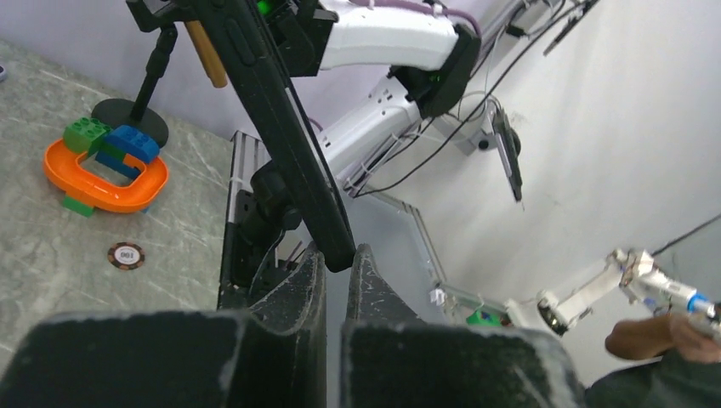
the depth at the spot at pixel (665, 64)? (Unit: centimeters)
109.8 cm

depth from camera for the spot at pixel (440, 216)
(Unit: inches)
52.5 in

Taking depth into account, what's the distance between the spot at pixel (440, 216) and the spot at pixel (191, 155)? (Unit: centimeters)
91.5 cm

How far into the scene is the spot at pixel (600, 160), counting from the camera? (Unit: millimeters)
1366 mm

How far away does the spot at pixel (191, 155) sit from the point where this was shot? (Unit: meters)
0.645 m

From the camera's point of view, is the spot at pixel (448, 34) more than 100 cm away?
nope

